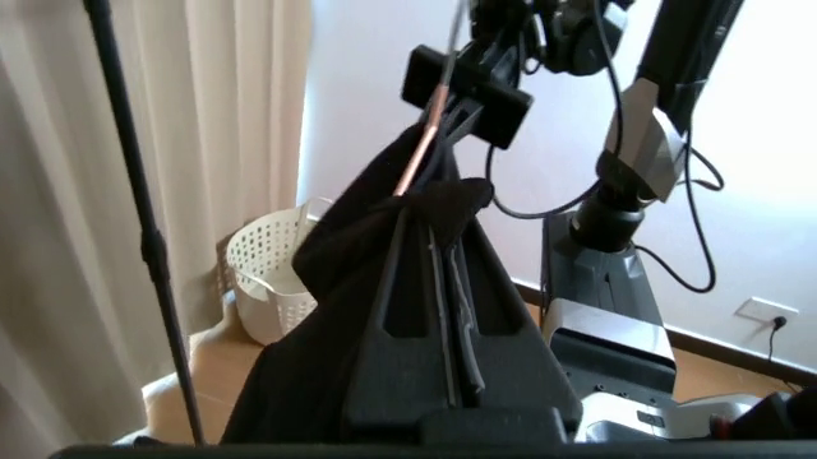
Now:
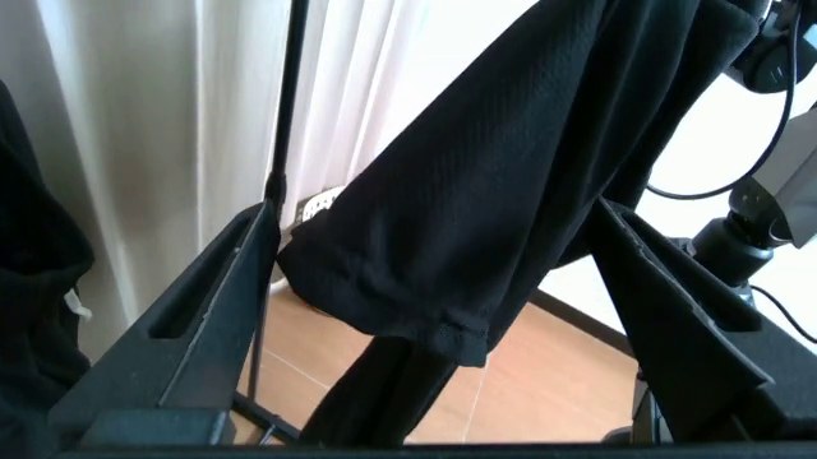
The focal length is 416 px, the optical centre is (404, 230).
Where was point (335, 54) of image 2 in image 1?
[215, 84]
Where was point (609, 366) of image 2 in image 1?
hidden
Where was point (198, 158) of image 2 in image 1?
[72, 224]
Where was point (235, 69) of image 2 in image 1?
[89, 125]
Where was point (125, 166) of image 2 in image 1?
out of view
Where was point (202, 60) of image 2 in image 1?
[40, 124]
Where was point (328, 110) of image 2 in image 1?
[226, 140]
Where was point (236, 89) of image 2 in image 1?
[98, 145]
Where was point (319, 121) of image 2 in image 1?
[218, 154]
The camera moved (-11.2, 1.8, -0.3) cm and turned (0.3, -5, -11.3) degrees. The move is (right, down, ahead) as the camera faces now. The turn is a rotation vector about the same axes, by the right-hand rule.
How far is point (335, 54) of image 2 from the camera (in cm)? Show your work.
Match in image 1: (215, 84)
Lens distortion: small
Corrected for the turn = (215, 84) rotated by (-0.3, 5, 11.3) degrees = (288, 61)
Disparity in x = 288 - 335 = -47 px
Pixels from centre = 288 - 404 = -116 px
Depth = (focal length × move right - pixels from centre × move ahead) / disparity = (416 × (-11.2) - (-116) × (-0.3)) / (-47) = (-4659.2 - 34.8) / (-47) = -4694 / (-47) = 99.9 cm
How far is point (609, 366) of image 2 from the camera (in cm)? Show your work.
Match in image 1: hidden, so can't triangulate
Depth by eye ≈ 162.5 cm
